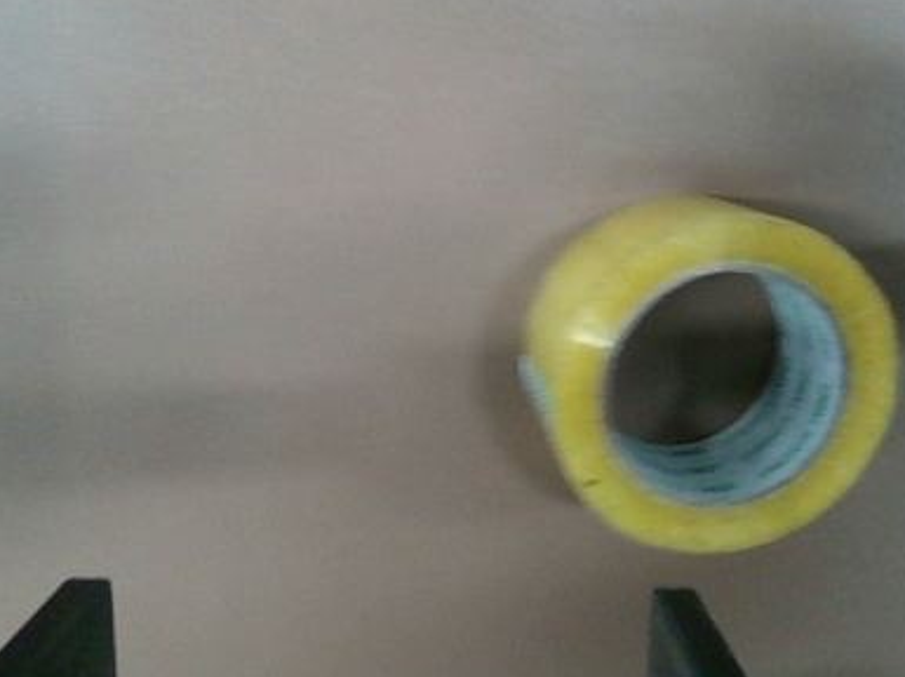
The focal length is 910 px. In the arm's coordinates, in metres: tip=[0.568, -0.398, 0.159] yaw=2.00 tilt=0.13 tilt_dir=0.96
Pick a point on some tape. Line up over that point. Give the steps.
Tape: at (727, 492)
Going straight down, the gripper lands at: (380, 382)
Error right in the picture ≈ 0.112 m
Error up in the picture ≈ -0.031 m
Picture right, in the arm's axes = (cos(yaw), sin(yaw)) = (cos(2.00), sin(2.00)) = (-0.416, 0.909)
Picture up, in the arm's axes = (-sin(yaw), cos(yaw)) = (-0.909, -0.416)
Move = error right × picture right + error up × picture up = 0.112 × (-0.416, 0.909) + (-0.031) × (-0.909, -0.416) = (-0.018, 0.115) m
New position = tip + move = (0.568, -0.398) + (-0.018, 0.115) = (0.550, -0.283) m
Distance to move = √((-0.018)² + 0.115²) = 0.116 m
Lined up before the move (within 0.02 m)? 0.116 ≥ 0.02, so no
